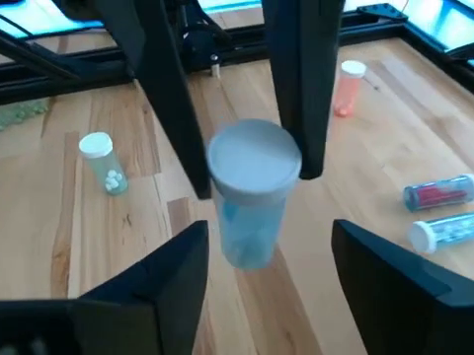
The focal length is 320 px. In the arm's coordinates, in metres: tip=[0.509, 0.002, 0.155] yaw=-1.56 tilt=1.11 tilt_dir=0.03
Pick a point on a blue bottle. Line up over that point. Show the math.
Blue bottle: pixel (251, 192)
Where the gripper would land: (276, 232)
Offset right in the image ≈ -0.008 m
Offset up in the image ≈ -0.007 m, after correcting for the viewing angle (in raw pixels, the point is above the landing spot)
Image right, in the arm's axes = (cos(yaw), sin(yaw)) = (cos(-1.56), sin(-1.56)) = (0.011, -1.000)
Image up, in the arm's axes = (-sin(yaw), cos(yaw)) = (1.000, 0.011)
Move = offset right · image right + offset up · image up = -0.008 · (0.011, -1.000) + (-0.007) · (1.000, 0.011) = (-0.007, 0.008) m
New position = tip + move = (0.509, 0.002) + (-0.007, 0.008) = (0.502, 0.010) m
Distance to move = √((-0.007)² + 0.008²) = 0.011 m
Lined up to begin with (within 0.02 m)? 0.011 < 0.02, so yes
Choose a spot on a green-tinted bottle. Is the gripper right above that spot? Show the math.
Green-tinted bottle: pixel (101, 162)
Where the gripper would land: (276, 232)
Offset right in the image ≈ -0.141 m
Offset up in the image ≈ 0.142 m
Image right, in the arm's axes = (cos(yaw), sin(yaw)) = (cos(-1.56), sin(-1.56)) = (0.011, -1.000)
Image up, in the arm's axes = (-sin(yaw), cos(yaw)) = (1.000, 0.011)
Move = offset right · image right + offset up · image up = -0.141 · (0.011, -1.000) + 0.142 · (1.000, 0.011) = (0.140, 0.143) m
New position = tip + move = (0.509, 0.002) + (0.140, 0.143) = (0.649, 0.145) m
Distance to move = √(0.140² + 0.143²) = 0.200 m
Lined up (within 0.02 m)? 0.200 ≥ 0.02, so no
